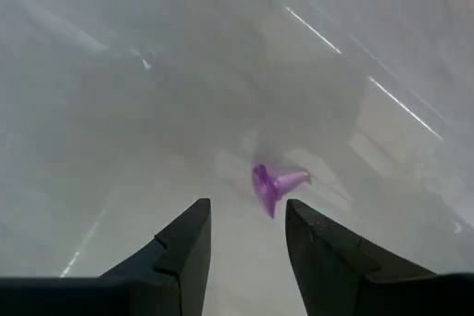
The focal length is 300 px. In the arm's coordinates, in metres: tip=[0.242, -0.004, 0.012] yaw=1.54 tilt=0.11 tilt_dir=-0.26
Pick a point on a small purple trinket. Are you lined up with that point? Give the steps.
Small purple trinket: at (275, 183)
Spot straight below the gripper: (252, 192)
Error right in the picture: about 0.009 m
Error up in the picture: about 0.004 m
Picture right, in the arm's axes = (cos(yaw), sin(yaw)) = (cos(1.54), sin(1.54)) = (0.031, 1.000)
Picture up, in the arm's axes = (-sin(yaw), cos(yaw)) = (-1.000, 0.031)
Move = error right * picture right + error up * picture up = 0.009 * (0.031, 1.000) + 0.004 * (-1.000, 0.031) = (-0.004, 0.009) m
New position = tip + move = (0.242, -0.004) + (-0.004, 0.009) = (0.238, 0.005) m
Length of the move = sqrt((-0.004)^2 + 0.009^2) = 0.010 m
Lined up (within 0.02 m)? 0.010 < 0.02, so yes
